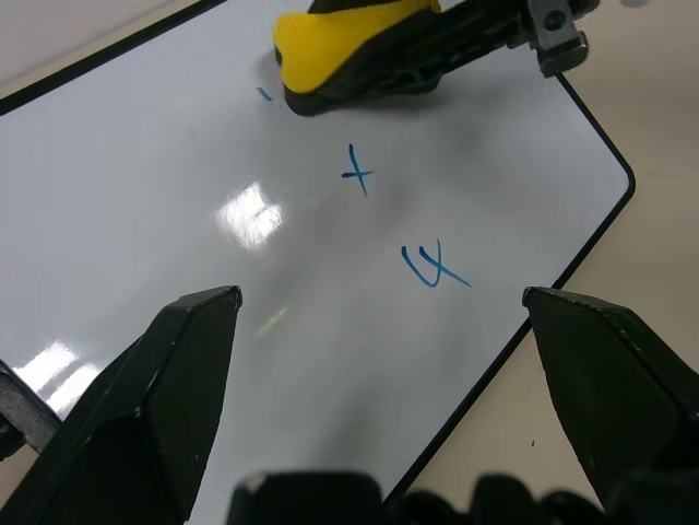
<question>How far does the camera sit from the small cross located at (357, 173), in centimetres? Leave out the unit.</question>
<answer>18.9</answer>
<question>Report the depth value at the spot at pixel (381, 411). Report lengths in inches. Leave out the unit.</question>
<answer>6.7</answer>
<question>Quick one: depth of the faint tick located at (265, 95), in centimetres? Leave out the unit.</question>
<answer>18.4</answer>
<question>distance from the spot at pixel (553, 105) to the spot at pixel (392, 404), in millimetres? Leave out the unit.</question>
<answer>182</answer>
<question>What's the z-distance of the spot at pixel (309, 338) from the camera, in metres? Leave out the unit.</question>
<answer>0.168</answer>
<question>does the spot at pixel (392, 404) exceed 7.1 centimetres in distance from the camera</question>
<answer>Yes.</answer>
